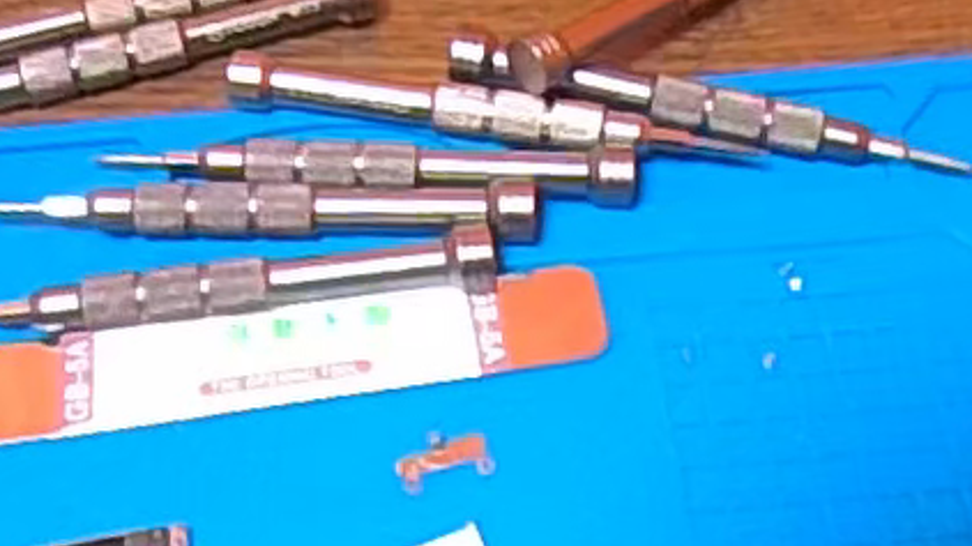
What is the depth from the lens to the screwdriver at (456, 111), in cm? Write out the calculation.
Opposite edges: (223, 74), (753, 156)
Physical span across the view ~ 10.5 cm
Span in the image = sqrt((753 - 223)**2 + (156 - 74)**2) = 536 px
Focal length ~ 1390 px
Depth = focal length * physical span / span in the image = 1390 * 10.5 / 536 = 27.2 cm
